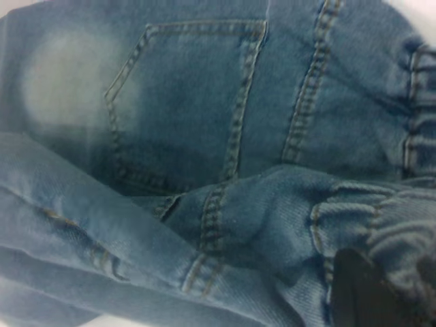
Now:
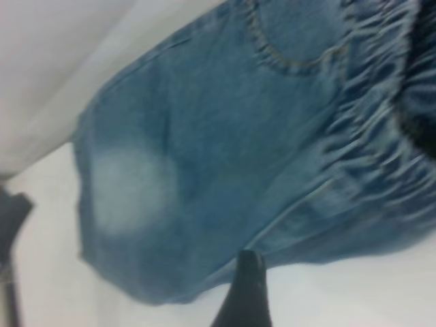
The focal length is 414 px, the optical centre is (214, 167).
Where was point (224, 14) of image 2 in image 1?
out of view
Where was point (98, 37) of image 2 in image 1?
out of view
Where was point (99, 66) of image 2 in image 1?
out of view
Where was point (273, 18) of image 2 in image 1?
out of view
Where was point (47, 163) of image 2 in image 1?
out of view
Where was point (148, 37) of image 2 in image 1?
out of view
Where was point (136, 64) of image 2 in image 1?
out of view
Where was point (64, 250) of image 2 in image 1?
out of view
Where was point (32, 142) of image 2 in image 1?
out of view
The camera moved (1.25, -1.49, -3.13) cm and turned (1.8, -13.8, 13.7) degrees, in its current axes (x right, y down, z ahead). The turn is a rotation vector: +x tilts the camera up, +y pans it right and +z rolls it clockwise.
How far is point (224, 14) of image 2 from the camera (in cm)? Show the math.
Same point in image 1: out of view, so can't triangulate
Depth by eye ~ 35.0 cm
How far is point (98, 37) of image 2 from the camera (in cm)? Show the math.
Same point in image 1: out of view, so can't triangulate
Depth by eye ~ 49.5 cm
